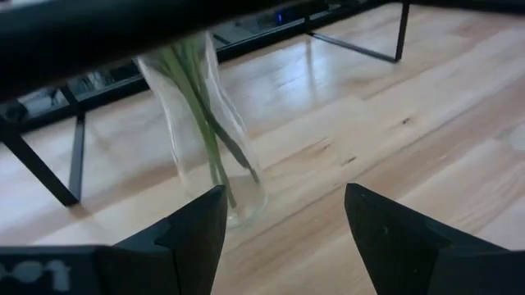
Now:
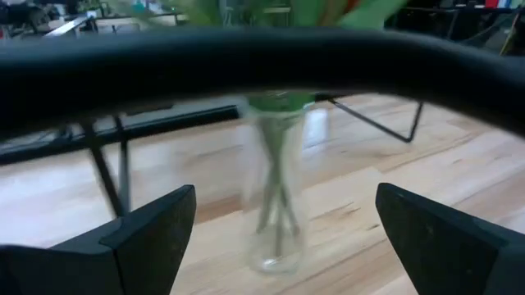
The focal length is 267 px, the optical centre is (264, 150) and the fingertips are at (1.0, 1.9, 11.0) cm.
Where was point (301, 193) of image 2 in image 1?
[258, 138]
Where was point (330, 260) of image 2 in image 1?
[295, 206]
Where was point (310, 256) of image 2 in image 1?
[270, 204]
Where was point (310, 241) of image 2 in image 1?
[270, 188]
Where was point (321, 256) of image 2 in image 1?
[284, 203]
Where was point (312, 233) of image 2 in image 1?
[276, 178]
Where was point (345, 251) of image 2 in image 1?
[314, 192]
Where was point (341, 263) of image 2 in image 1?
[308, 207]
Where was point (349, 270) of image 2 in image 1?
[317, 213]
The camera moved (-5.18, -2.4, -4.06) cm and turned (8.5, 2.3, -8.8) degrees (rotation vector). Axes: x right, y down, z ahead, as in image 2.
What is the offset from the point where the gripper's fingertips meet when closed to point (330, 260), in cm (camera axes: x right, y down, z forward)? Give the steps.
Match in image 1: (295, 206)
Lens distortion: small
Corrected for the turn = (295, 206) rotated by (-8.5, -2.3, 8.8) degrees = (273, 252)
Shift in x = 273 − 330 = -57 px
Pixels from centre = 273 − 264 = 9 px
Depth = (focal length × move right − pixels from centre × move ahead) / shift = (267 × (-5.18) − 9 × (-4.06)) / (-57) = (-1383.06 − (-36.54)) / (-57) = -1346.52 / (-57) = 23.6 cm
Right of the camera = (x − centre x) × depth / focal length = (330 − 264) × 23.6 / 267 = 5.8 cm
Down from the camera = (y − centre y) × depth / focal length = (260 − 150) × 23.6 / 267 = 9.7 cm
Offset = (right, down, depth) − fingertips = (5.8, 9.7, 23.6) − (1.0, 1.9, 11.0) = (4.8, 7.8, 12.6) cm
Between the fingers? no
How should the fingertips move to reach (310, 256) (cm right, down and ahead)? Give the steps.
Match in image 1: (270, 204)
Lens distortion: small
Corrected for the turn = (270, 204) rotated by (-8.5, -2.3, 8.8) degrees = (248, 246)
Shift in x = 248 − 310 = -62 px
Pixels from centre = 248 − 264 = -16 px
Depth = (focal length × move right − pixels from centre × move ahead) / shift = (267 × (-5.18) − (-16) × (-4.06)) / (-62) = (-1383.06 − 64.96) / (-62) = -1448.02 / (-62) = 23.4 cm
Right of the camera = (x − centre x) × depth / focal length = (310 − 264) × 23.4 / 267 = 4.0 cm
Down from the camera = (y − centre y) × depth / focal length = (256 − 150) × 23.4 / 267 = 9.3 cm
Offset = (right, down, depth) − fingertips = (4.0, 9.3, 23.4) − (1.0, 1.9, 11.0) = (3.0, 7.4, 12.4) cm
Between the fingers? no
